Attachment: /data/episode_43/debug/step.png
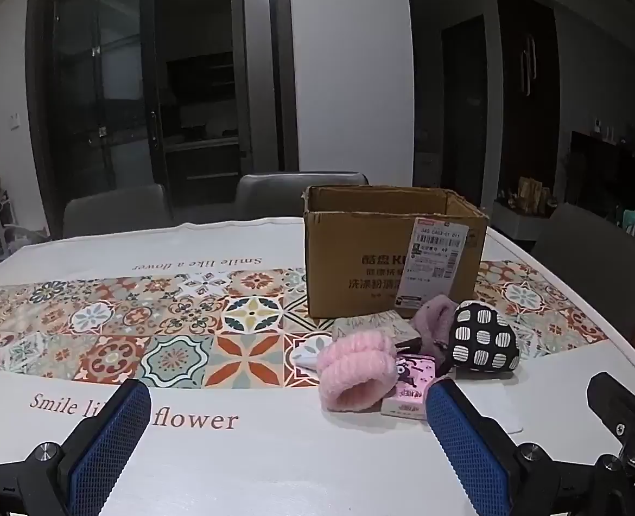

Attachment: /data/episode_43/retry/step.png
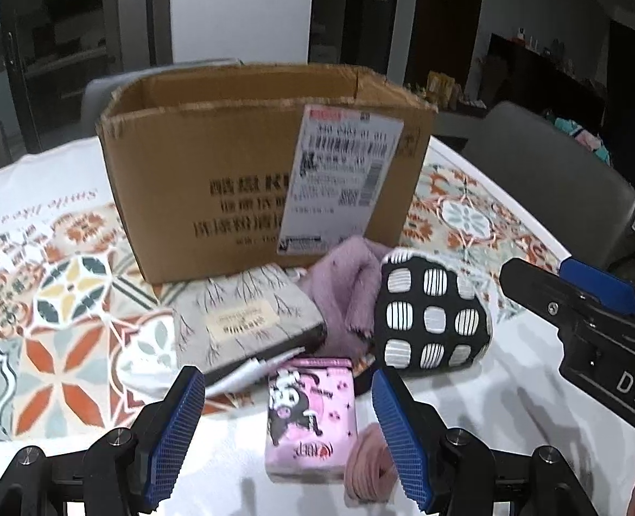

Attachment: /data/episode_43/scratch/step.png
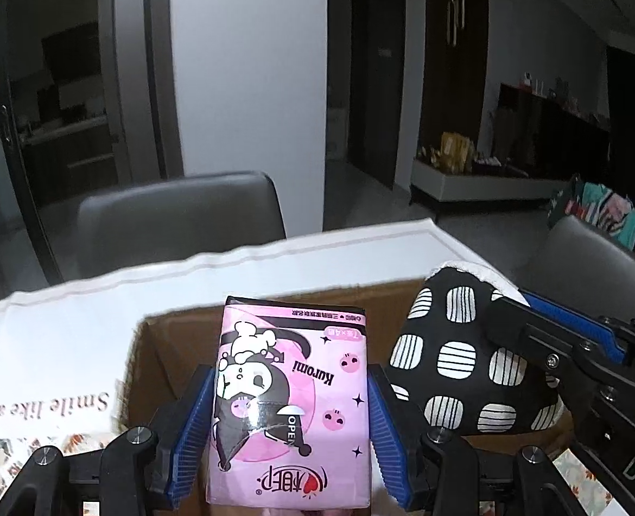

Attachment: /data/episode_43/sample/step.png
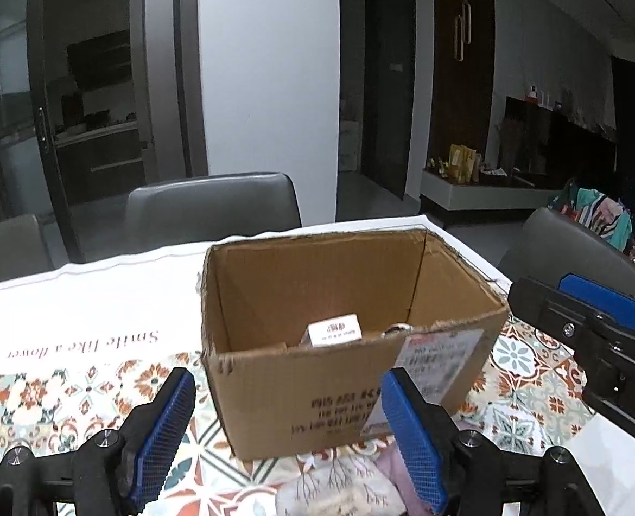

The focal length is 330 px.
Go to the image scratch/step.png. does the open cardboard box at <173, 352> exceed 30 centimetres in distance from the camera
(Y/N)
N
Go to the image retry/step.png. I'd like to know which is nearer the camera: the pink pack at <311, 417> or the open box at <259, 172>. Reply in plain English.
Going with the pink pack.
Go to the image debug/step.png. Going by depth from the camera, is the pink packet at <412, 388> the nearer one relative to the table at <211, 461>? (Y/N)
N
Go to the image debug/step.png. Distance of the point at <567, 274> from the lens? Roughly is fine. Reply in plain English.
Maybe 58 centimetres.
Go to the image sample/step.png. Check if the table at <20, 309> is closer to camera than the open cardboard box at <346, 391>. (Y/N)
N
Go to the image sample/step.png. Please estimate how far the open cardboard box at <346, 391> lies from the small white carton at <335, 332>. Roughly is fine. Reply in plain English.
Roughly 9 centimetres.
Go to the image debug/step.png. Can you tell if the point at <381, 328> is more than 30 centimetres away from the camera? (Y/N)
Y
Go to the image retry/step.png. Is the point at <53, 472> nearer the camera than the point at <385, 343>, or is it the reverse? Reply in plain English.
It looks like the point at <53, 472> is nearer.
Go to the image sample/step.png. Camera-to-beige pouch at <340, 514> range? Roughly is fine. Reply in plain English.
About 20 centimetres from the camera.
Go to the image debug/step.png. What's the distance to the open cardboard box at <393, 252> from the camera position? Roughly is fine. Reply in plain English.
40 centimetres, roughly.
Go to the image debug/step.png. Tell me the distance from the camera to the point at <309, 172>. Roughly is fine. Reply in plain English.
90 centimetres from the camera.
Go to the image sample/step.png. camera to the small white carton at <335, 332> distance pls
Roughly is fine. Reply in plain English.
Looks like 31 centimetres.
